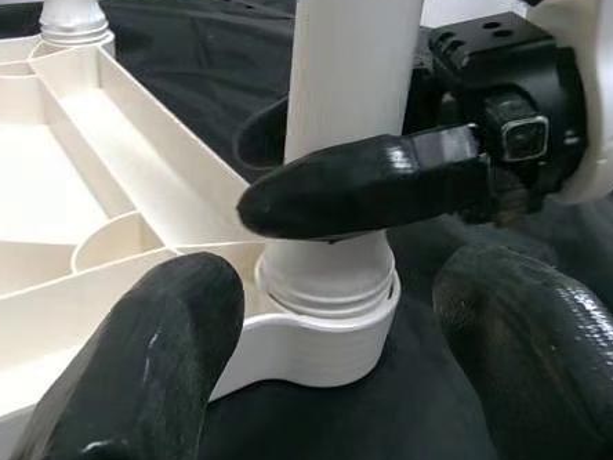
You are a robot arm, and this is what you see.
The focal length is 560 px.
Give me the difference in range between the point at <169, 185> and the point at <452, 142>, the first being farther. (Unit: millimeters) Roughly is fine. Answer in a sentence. Measured from the camera, the point at <169, 185> sits behind the point at <452, 142> by 133 millimetres.
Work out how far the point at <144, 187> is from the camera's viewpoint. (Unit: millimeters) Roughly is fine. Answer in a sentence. The distance between the lens and the point at <144, 187> is 281 millimetres.
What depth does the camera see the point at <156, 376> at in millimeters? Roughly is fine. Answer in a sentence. In camera coordinates, the point at <156, 376> has a depth of 63 millimetres.
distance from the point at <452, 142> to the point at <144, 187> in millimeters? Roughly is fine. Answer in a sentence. The distance separating the point at <452, 142> and the point at <144, 187> is roughly 177 millimetres.
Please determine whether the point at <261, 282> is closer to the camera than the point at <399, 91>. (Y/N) N
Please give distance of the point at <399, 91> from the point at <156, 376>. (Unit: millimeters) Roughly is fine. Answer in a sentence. The point at <156, 376> lies at a distance from the point at <399, 91> of about 118 millimetres.
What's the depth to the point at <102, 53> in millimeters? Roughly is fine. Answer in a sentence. The distance between the lens and the point at <102, 53> is 376 millimetres.
